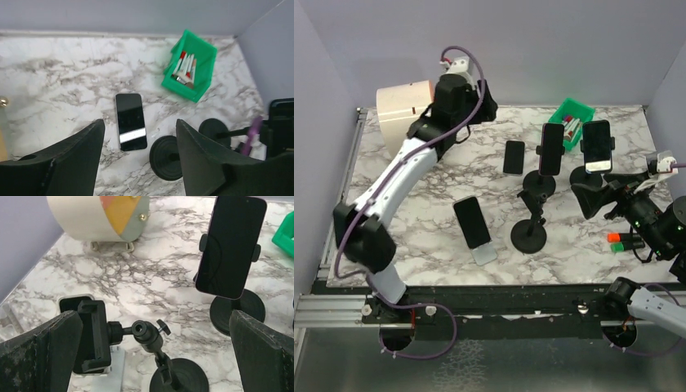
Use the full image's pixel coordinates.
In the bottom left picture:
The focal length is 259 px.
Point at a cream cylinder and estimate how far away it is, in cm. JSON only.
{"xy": [99, 207], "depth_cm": 59.3}
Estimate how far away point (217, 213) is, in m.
0.36
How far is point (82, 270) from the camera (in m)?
0.76
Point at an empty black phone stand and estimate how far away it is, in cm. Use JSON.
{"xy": [178, 387], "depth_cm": 47.0}
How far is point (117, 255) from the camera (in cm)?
75.8
